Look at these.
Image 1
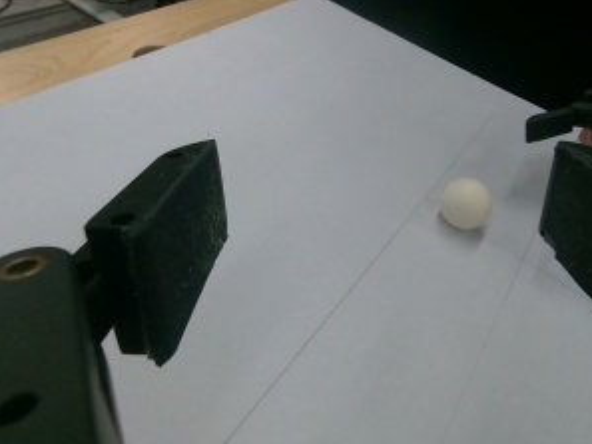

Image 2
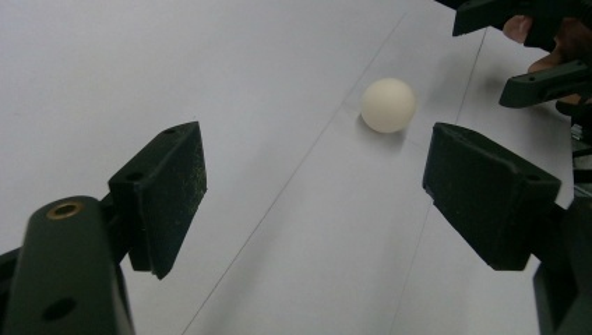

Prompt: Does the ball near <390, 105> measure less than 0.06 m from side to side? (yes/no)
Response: Yes

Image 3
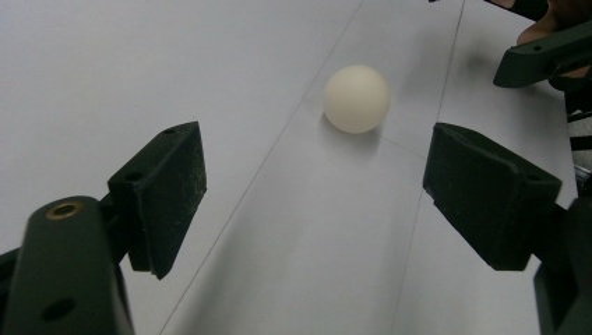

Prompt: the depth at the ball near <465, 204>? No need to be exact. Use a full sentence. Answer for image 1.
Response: The distance between the camera and the ball near <465, 204> comes out to 0.33 m.

